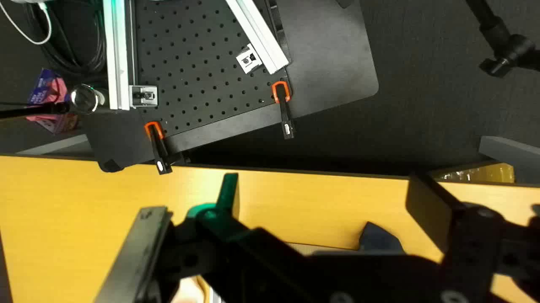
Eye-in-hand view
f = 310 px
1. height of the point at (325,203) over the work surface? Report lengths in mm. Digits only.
0
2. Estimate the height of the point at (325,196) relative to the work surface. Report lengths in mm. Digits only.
0
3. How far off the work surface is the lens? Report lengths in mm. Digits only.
630
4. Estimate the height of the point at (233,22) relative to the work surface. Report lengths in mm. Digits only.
96
